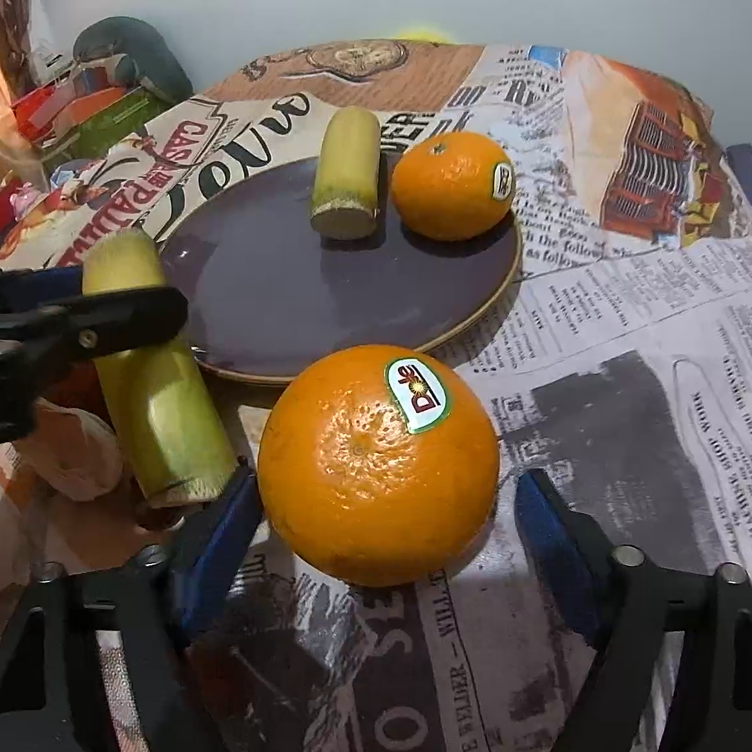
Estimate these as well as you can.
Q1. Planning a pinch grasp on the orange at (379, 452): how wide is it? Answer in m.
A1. about 0.062 m

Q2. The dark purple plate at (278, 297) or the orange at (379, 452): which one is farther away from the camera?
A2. the dark purple plate

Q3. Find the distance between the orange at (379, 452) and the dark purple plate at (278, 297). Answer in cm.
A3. about 12.5 cm

